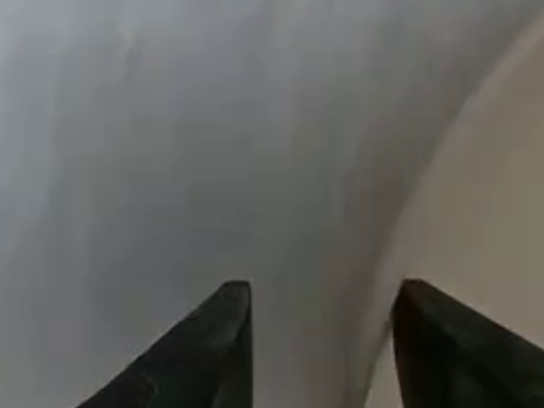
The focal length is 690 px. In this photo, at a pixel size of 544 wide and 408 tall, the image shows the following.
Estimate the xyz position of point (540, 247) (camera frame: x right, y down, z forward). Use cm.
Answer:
(4.9, 0.8, 12.6)

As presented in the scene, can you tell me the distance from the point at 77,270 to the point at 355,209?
0.151ft

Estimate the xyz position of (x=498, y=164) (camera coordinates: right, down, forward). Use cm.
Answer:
(4.0, -0.7, 12.3)

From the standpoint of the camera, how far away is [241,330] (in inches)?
3.46

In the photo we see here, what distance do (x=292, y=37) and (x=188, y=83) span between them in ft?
0.062

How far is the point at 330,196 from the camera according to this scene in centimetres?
11.4

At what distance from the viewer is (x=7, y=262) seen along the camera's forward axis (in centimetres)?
10.0

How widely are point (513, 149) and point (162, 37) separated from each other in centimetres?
6.4

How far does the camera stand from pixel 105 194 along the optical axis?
104mm

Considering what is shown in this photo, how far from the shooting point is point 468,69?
0.397 ft

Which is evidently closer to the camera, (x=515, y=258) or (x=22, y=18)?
(x=22, y=18)

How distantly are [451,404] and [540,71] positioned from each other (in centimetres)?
7.0

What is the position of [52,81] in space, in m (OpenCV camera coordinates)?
(-0.033, -0.018, 0.101)

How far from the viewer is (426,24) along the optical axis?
118mm

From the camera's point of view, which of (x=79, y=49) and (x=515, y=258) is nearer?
(x=79, y=49)

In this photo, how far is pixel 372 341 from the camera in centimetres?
11.8

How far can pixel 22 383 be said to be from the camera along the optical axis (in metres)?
0.102

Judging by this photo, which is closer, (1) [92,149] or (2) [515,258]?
(1) [92,149]

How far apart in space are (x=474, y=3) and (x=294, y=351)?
6.8 cm

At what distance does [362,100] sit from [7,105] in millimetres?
56

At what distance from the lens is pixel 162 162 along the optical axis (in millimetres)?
106
